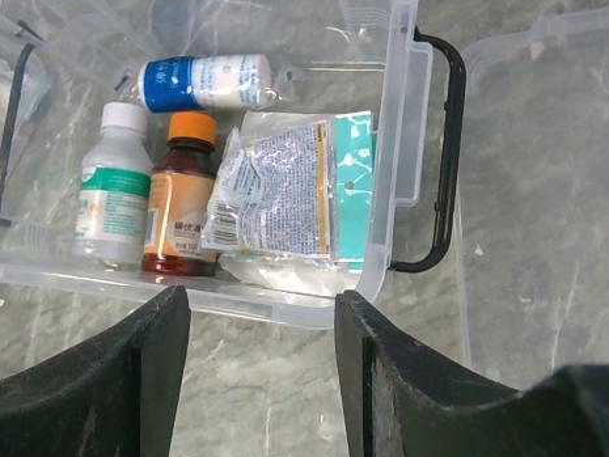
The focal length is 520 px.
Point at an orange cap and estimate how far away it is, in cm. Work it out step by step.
Pixel: (197, 126)
Edge pixels: (171, 124), (215, 130)
Apparent span = √((215 − 171)² + (130 − 124)²) = 44 px
Actual span ≈ 2.7 cm
Distance = focal length × actual span ÷ apparent span = 520 × 2.7 ÷ 44 = 31.9 cm
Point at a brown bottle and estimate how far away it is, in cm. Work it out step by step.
Pixel: (182, 176)
Edge pixels: (151, 193), (210, 193)
Apparent span = 210 − 151 = 59 px
Actual span ≈ 3.5 cm
Distance = focal length × actual span ÷ apparent span = 520 × 3.5 ÷ 59 = 30.8 cm
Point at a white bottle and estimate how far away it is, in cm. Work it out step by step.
Pixel: (118, 165)
Edge pixels: (106, 260), (125, 104)
Apparent span = √((125 − 106)² + (260 − 104)²) = 157 px
Actual span ≈ 10.0 cm
Distance = focal length × actual span ÷ apparent span = 520 × 10.0 ÷ 157 = 33.1 cm
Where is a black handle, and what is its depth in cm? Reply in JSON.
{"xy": [452, 130], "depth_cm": 23.6}
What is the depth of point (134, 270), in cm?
31.8
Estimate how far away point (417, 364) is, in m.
0.088
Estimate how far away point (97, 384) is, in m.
0.080
